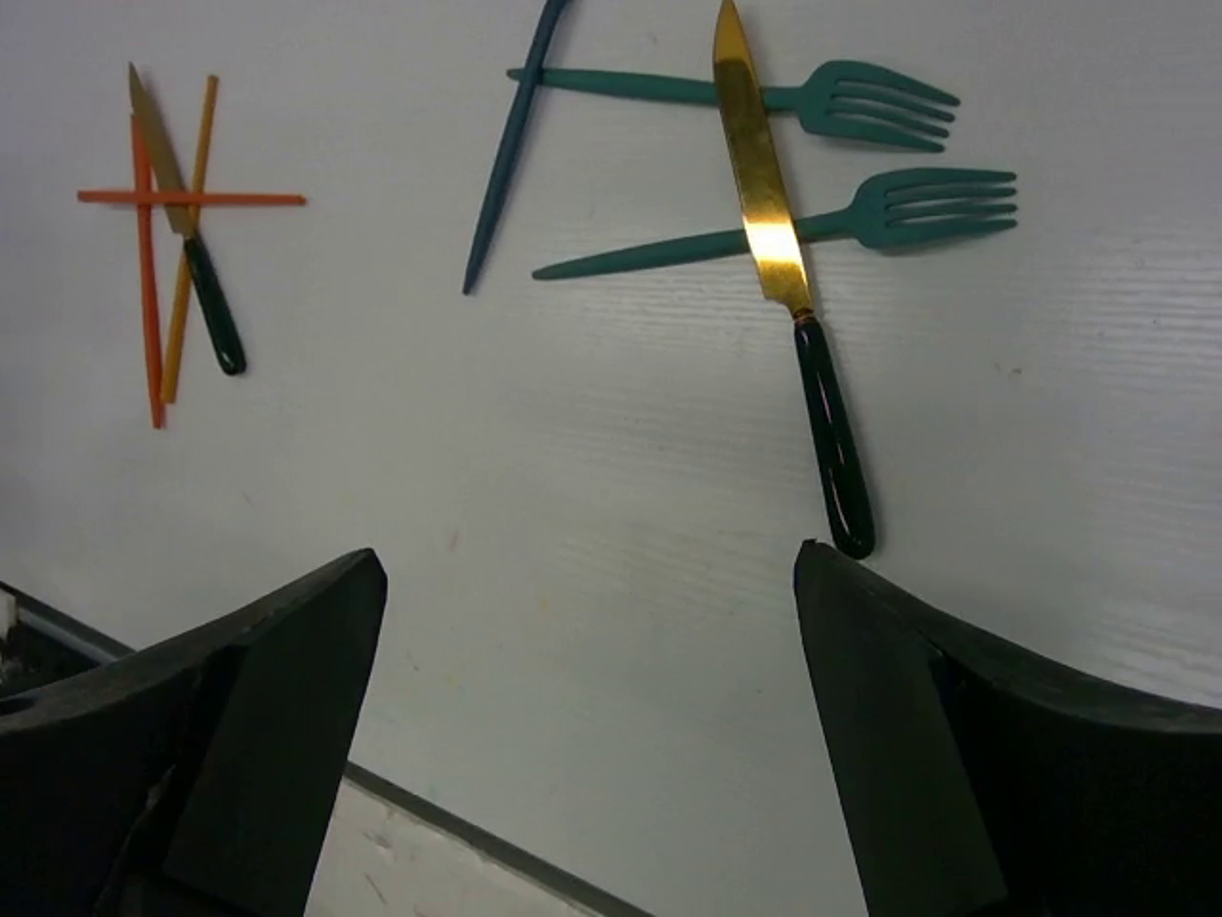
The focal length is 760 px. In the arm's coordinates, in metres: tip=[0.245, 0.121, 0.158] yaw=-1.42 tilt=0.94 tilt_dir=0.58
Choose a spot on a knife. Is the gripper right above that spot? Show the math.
Knife: pixel (745, 119)
Spot straight below the gripper: (795, 499)
Offset right in the picture ≈ -0.013 m
Offset up in the picture ≈ 0.130 m
Picture right, in the arm's axes = (cos(yaw), sin(yaw)) = (cos(-1.42), sin(-1.42)) = (0.150, -0.989)
Picture up, in the arm's axes = (-sin(yaw), cos(yaw)) = (0.989, 0.150)
Move = offset right * picture right + offset up * picture up = -0.013 * (0.150, -0.989) + 0.130 * (0.989, 0.150) = (0.127, 0.032) m
Target = tip + move = (0.245, 0.121) + (0.127, 0.032) = (0.372, 0.153) m
Distance to move = sqrt(0.127^2 + 0.032^2) = 0.131 m
Lined up (within 0.02 m)? 0.131 >= 0.02, so no
